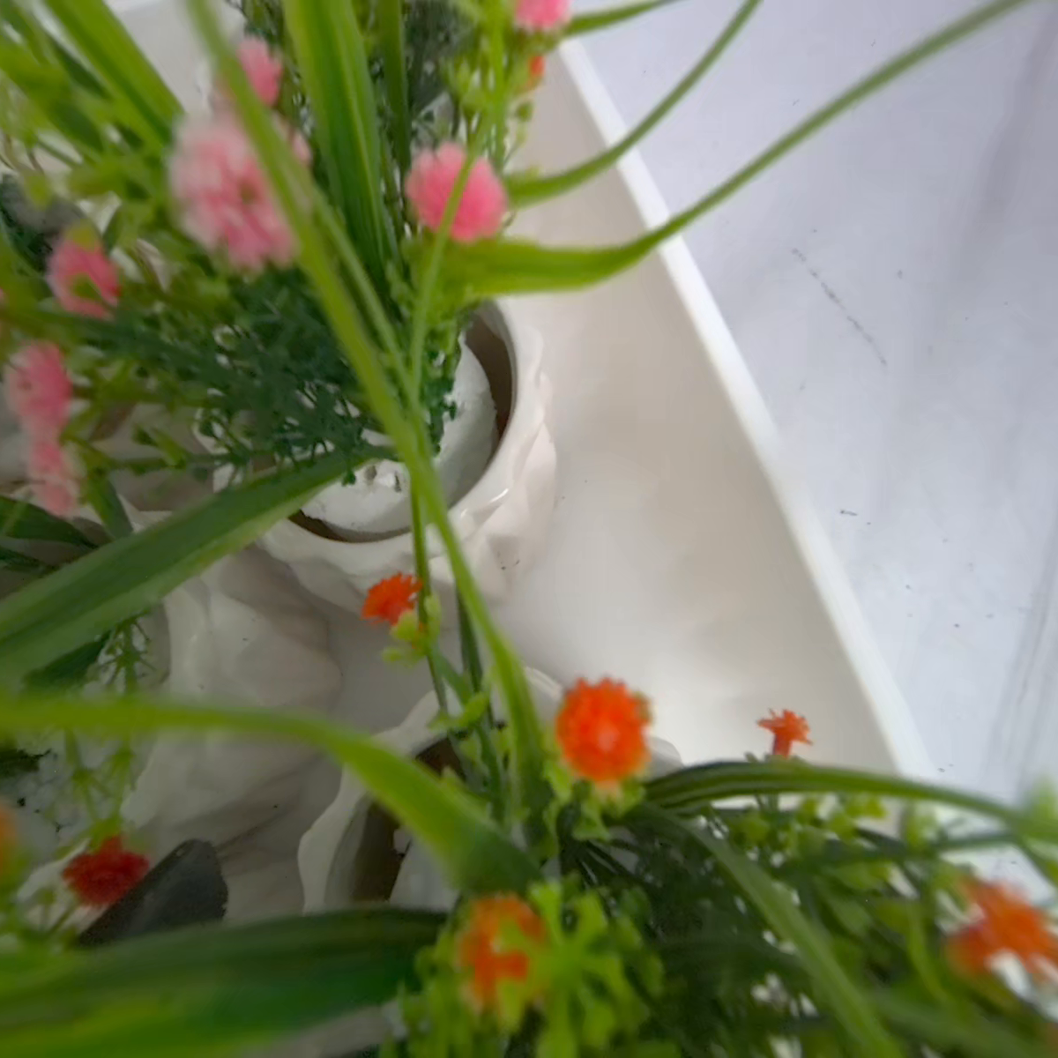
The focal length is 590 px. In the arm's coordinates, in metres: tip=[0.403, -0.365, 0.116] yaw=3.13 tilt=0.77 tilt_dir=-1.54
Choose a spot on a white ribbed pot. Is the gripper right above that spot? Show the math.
White ribbed pot: pixel (501, 476)
Spot straight below the gripper: (506, 797)
Offset right in the picture ≈ 0.001 m
Offset up in the picture ≈ 0.070 m
Picture right, in the arm's axes = (cos(yaw), sin(yaw)) = (cos(3.13), sin(3.13)) = (-1.000, 0.012)
Picture up, in the arm's axes = (-sin(yaw), cos(yaw)) = (-0.012, -1.000)
Move = offset right × picture right + offset up × picture up = 0.001 × (-1.000, 0.012) + 0.070 × (-0.012, -1.000) = (-0.002, -0.070) m
New position = tip + move = (0.403, -0.365) + (-0.002, -0.070) = (0.401, -0.435) m
Length of the move = √((-0.002)² + (-0.070)²) = 0.070 m
Lined up (within 0.02 m)? 0.070 ≥ 0.02, so no
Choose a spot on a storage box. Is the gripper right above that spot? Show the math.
Storage box: pixel (638, 512)
Spot straight below the gripper: (506, 797)
Offset right in the picture ≈ 0.046 m
Offset up in the picture ≈ 0.086 m
Picture right, in the arm's axes = (cos(yaw), sin(yaw)) = (cos(3.13), sin(3.13)) = (-1.000, 0.012)
Picture up, in the arm's axes = (-sin(yaw), cos(yaw)) = (-0.012, -1.000)
Move = offset right × picture right + offset up × picture up = 0.046 × (-1.000, 0.012) + 0.086 × (-0.012, -1.000) = (-0.047, -0.085) m
New position = tip + move = (0.403, -0.365) + (-0.047, -0.085) = (0.356, -0.450) m
Length of the move = √((-0.047)² + (-0.085)²) = 0.097 m
Lined up (within 0.02 m)? 0.097 ≥ 0.02, so no
